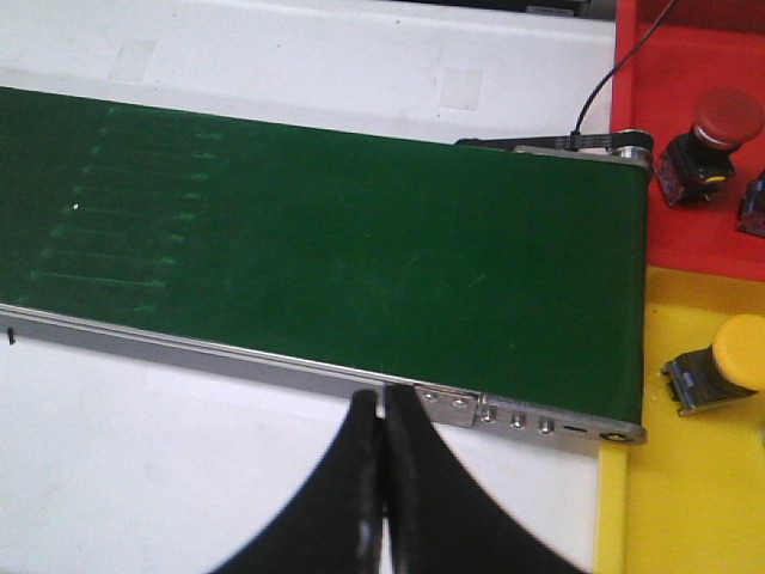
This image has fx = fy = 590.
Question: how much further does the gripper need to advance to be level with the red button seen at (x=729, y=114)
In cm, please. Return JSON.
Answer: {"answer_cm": 26}

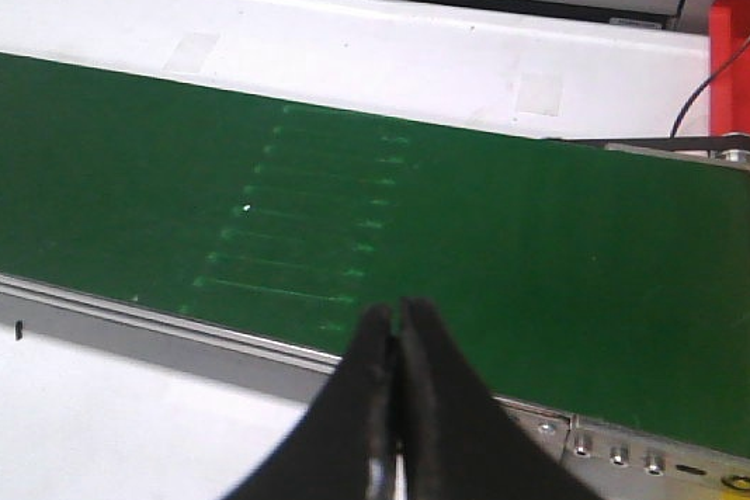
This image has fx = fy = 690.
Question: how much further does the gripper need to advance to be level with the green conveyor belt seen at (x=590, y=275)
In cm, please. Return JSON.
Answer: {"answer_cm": 19}

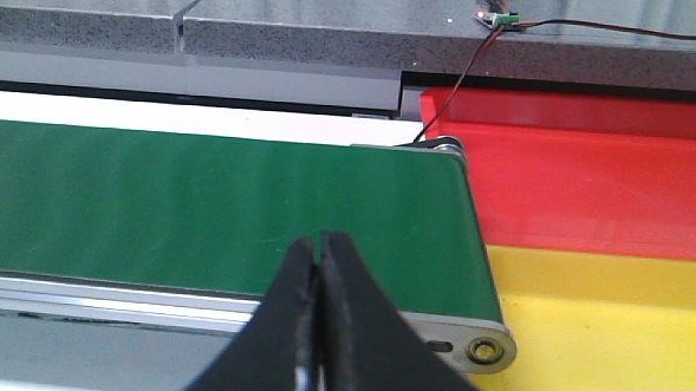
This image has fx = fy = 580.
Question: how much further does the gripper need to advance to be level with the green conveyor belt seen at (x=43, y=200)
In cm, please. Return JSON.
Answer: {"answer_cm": 19}

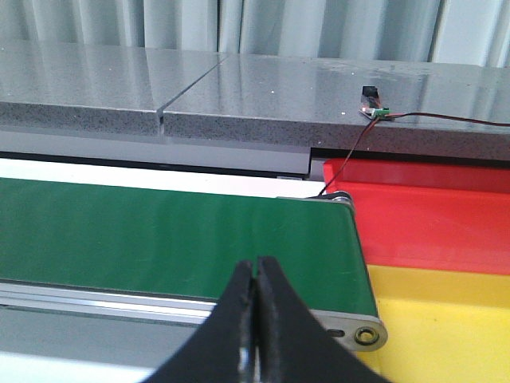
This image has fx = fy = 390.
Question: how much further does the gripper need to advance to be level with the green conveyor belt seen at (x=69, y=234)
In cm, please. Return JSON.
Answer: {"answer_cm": 19}

